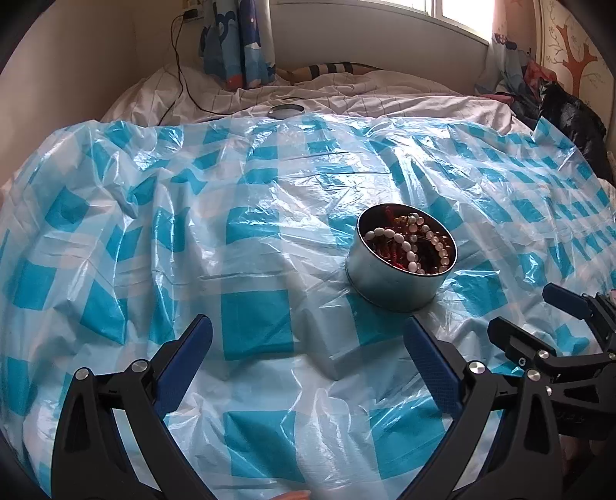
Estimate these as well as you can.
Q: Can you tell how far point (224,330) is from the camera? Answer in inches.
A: 7.0 in.
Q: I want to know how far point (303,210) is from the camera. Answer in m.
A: 0.274 m.
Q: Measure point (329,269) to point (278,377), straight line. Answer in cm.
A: 10.7 cm.
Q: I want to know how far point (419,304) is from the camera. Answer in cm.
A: 18.6 cm.
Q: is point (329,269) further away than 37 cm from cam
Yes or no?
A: No.
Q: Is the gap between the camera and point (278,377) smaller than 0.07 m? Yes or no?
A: No.
